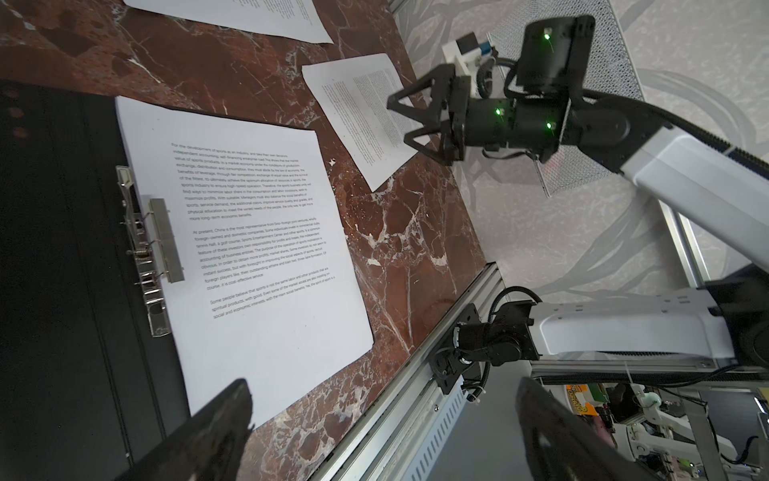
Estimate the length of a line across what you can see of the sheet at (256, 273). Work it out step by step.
Physical size ≈ 30.2 cm
Opposite edges: (217, 117), (289, 405)
Apparent size = √((289 − 217)² + (405 − 117)²) = 297 px
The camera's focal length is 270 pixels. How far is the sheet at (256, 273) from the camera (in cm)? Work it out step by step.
Distance = focal length × physical size / apparent size = 270 × 30.2 / 297 = 27.5 cm
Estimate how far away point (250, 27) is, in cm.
36.9
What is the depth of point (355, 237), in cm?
41.0
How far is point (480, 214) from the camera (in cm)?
75.7
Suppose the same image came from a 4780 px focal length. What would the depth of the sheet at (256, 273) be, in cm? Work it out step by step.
Distance = focal length × physical size / apparent size = 4780 × 30.2 / 297 = 486.0 cm
